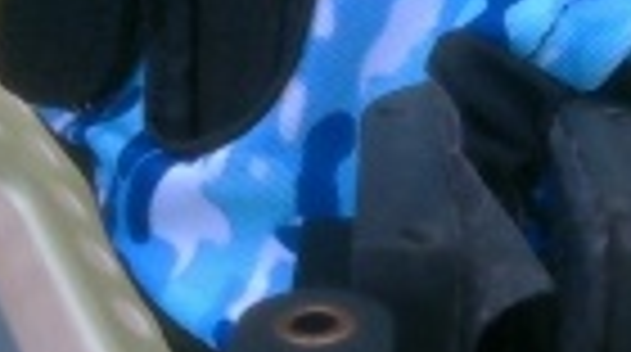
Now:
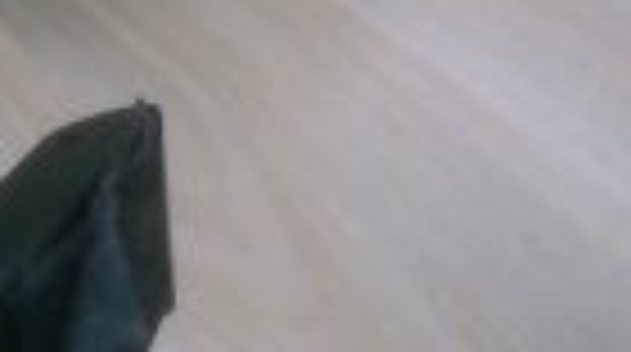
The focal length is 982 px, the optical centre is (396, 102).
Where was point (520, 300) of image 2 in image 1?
out of view
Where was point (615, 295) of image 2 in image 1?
out of view
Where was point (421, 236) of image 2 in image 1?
out of view
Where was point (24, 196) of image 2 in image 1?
on the gripper
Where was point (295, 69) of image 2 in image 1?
out of view
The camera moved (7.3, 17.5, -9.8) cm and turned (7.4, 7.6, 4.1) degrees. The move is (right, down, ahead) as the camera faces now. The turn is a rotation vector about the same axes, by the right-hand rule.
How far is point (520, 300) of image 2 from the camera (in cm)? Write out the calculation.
Same point in image 1: out of view, so can't triangulate
Depth ≈ 15.6 cm
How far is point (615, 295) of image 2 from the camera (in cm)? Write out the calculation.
Same point in image 1: out of view, so can't triangulate
Depth ≈ 15.2 cm
